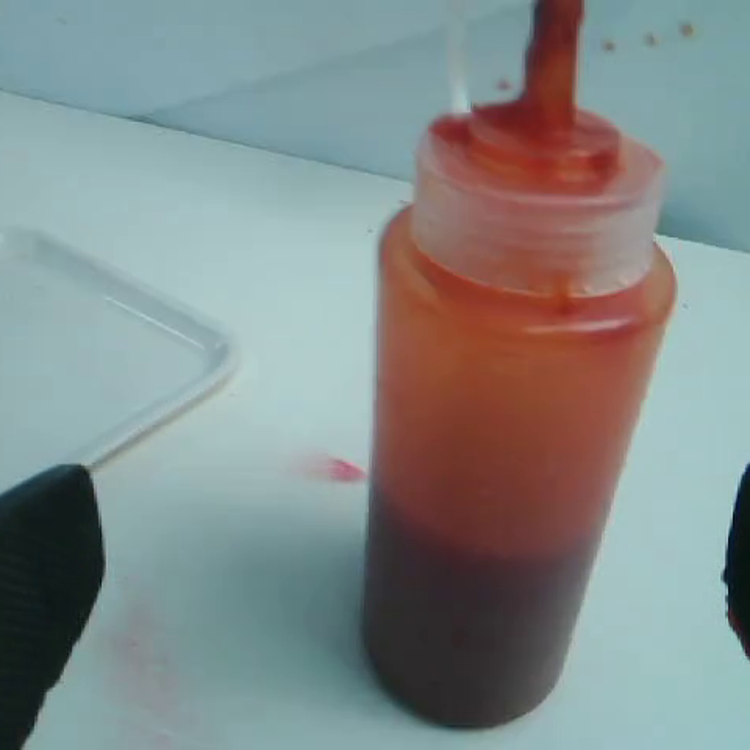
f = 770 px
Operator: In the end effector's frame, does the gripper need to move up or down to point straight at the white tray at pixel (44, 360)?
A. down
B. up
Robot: A
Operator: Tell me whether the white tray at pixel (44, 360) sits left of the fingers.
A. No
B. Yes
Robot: B
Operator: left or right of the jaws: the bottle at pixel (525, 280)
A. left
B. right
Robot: B
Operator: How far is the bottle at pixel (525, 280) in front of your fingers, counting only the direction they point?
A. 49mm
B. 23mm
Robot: A
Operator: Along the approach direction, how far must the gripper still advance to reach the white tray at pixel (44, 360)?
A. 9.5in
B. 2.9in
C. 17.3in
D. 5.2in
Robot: A
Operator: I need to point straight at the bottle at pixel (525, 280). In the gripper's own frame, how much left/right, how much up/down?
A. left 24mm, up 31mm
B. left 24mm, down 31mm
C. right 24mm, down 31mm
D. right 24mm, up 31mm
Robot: D
